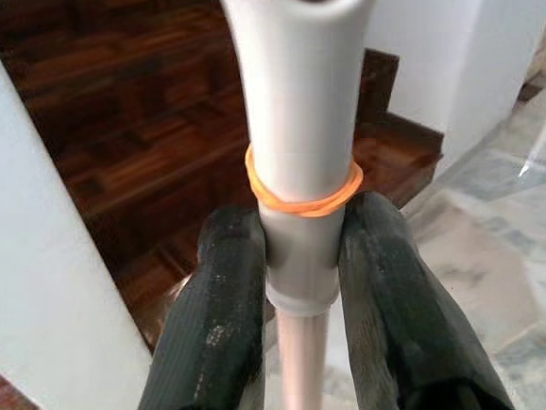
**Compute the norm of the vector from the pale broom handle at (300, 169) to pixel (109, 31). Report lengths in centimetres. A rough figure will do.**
Approximately 97 cm.

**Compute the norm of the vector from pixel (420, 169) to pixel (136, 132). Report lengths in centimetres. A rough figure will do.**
Approximately 70 cm.

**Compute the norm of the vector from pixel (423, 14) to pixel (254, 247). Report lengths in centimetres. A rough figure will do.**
Approximately 99 cm.

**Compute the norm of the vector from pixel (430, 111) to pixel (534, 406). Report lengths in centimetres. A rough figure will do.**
Approximately 68 cm.

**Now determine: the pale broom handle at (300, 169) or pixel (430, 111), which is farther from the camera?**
Pixel (430, 111), it's more distant.

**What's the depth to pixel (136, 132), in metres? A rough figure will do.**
Its depth is about 0.85 m.

